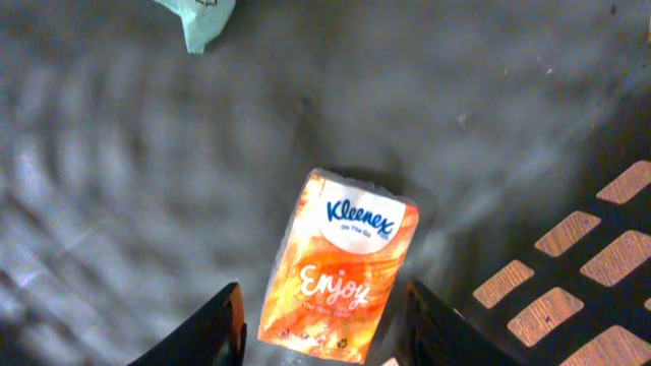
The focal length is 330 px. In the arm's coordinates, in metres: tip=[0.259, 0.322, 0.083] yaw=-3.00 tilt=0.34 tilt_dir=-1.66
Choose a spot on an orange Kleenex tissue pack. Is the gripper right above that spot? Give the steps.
Orange Kleenex tissue pack: at (341, 269)
Where the gripper would land: (316, 257)
Gap right in the image ≈ 0.009 m
Gap up in the image ≈ -0.005 m
Image right, in the arm's axes = (cos(yaw), sin(yaw)) = (cos(-3.00), sin(-3.00)) = (-0.990, -0.141)
Image up, in the arm's axes = (-sin(yaw), cos(yaw)) = (0.141, -0.990)
Move = gap right · image right + gap up · image up = 0.009 · (-0.990, -0.141) + (-0.005) · (0.141, -0.990) = (-0.010, 0.004) m
Goal = tip + move = (0.259, 0.322) + (-0.010, 0.004) = (0.249, 0.326) m
Length of the move = √((-0.010)² + 0.004²) = 0.011 m
Lined up (within 0.02 m)? 0.011 < 0.02, so yes
